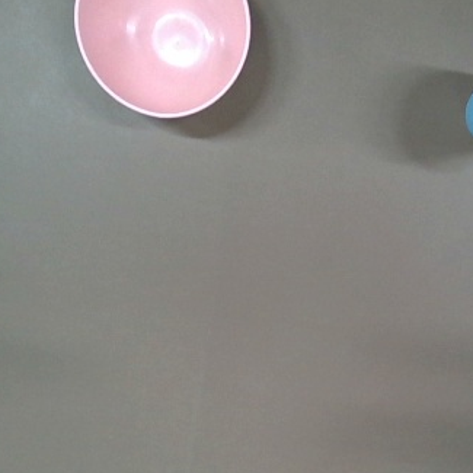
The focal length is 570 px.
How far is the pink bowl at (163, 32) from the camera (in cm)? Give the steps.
Real size: about 13.2 cm
Edge pixels: (79, 42), (248, 42)
Size in pixels = 248 - 79 = 169 px
Distance from the camera = focal length * real size / size in pixels = 570 * 13.2 / 169 = 44.5 cm
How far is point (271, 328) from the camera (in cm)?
54.0
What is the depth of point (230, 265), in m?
0.526
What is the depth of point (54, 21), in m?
0.479
